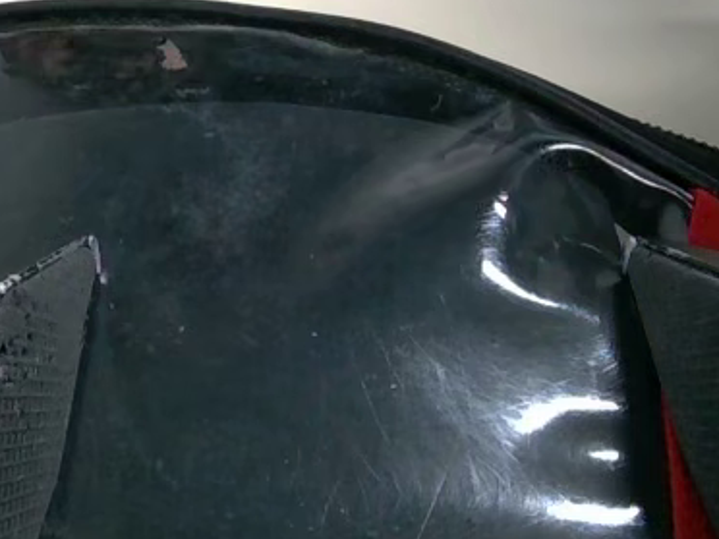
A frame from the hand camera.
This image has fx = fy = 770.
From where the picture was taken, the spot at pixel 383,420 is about 10.0 centimetres away.
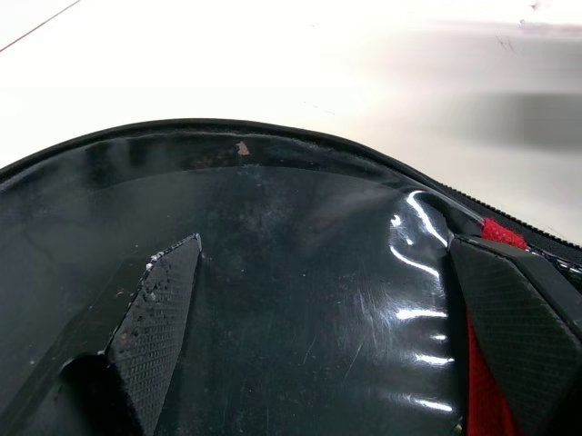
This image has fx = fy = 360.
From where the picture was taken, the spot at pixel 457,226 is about 10.6 centimetres away.
